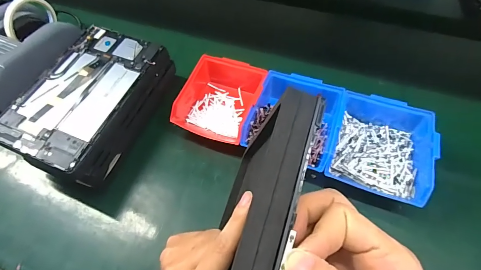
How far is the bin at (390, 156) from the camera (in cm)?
44.0
